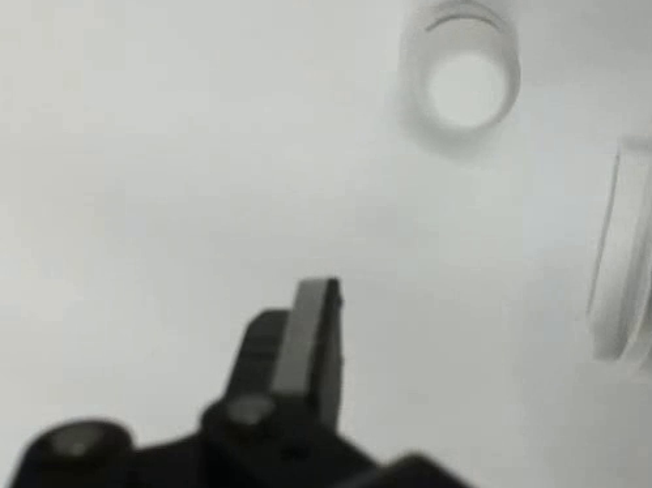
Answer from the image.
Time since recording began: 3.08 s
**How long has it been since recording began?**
3.08 s

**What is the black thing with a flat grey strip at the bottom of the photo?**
A robot gripper

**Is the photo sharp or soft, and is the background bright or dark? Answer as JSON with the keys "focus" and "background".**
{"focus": "soft", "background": "bright"}

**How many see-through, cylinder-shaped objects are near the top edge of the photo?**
One

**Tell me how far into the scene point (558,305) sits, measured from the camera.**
40.0 cm

